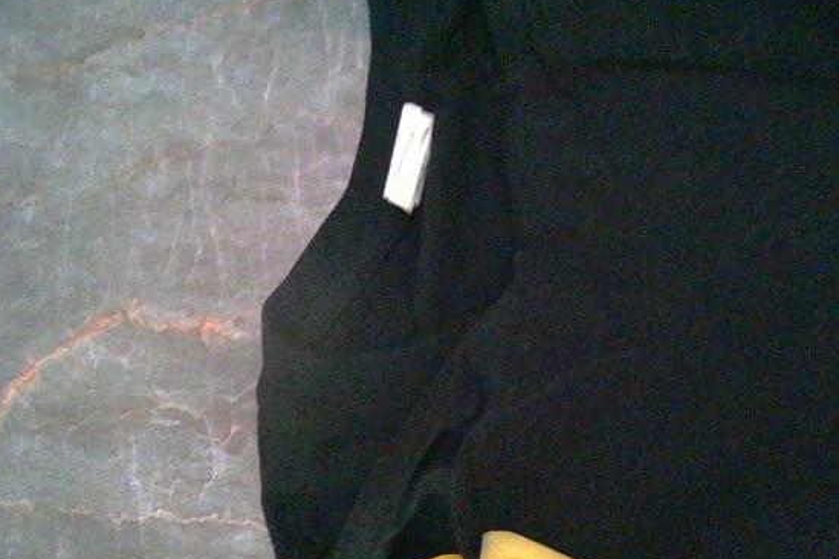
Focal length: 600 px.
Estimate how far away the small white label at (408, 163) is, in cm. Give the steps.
Physical size: about 3.4 cm
Opposite edges: (399, 206), (421, 108)
Size in pixels = sqrt((421 - 399)^2 + (206 - 108)^2) = 100 px
Distance from the camera = focal length * physical size / size in pixels = 600 * 3.4 / 100 = 20.4 cm
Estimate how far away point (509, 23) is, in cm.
19.9
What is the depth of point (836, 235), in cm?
16.9
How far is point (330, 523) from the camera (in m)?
0.192
